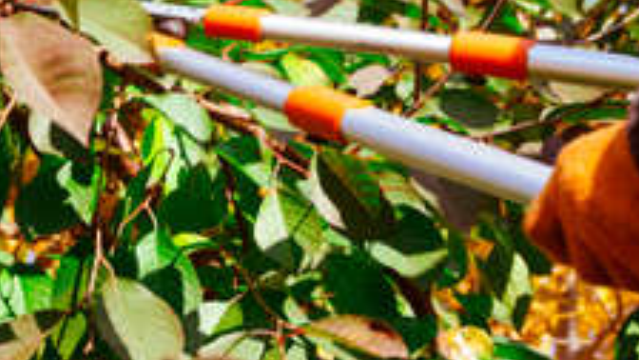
Which of these is closer to the viewer: the orange work glove at <609, 218> or the spot at pixel <560, 64>?
The orange work glove at <609, 218>
Determine whether the pruning shears at <386, 124> is located at a distance greater than 200 centimeters from the camera.
No
The orange handle grip at <489, 55> is how far from the camera in centimeters? A rough figure will do.
127 centimeters
Which one is more in the foreground, the spot at pixel <631, 224> or the long metal handle at <426, 44>?
The spot at pixel <631, 224>
quick q: the spot at pixel <623, 227> farther from cam than the spot at pixel <112, 21>?
No
